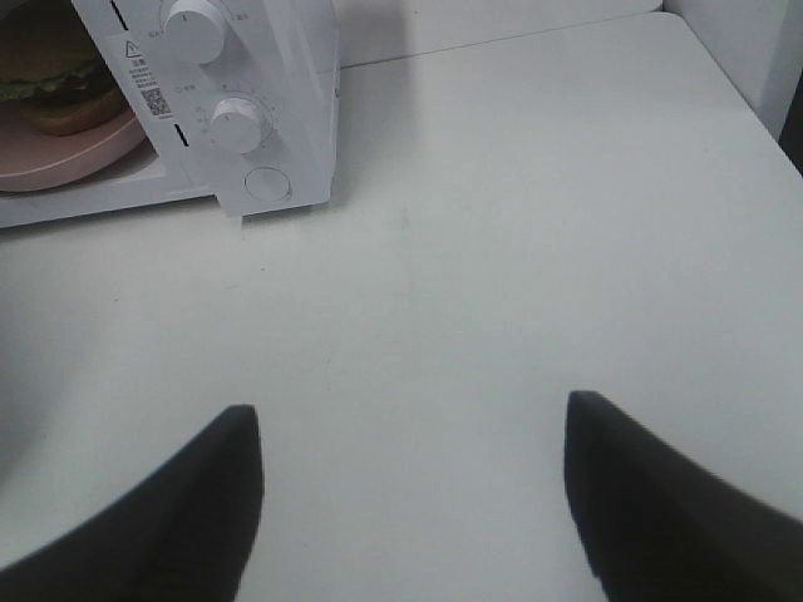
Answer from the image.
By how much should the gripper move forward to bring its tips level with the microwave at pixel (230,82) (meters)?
The microwave at pixel (230,82): 0.355 m.
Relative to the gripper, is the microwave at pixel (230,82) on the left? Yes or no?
Yes.
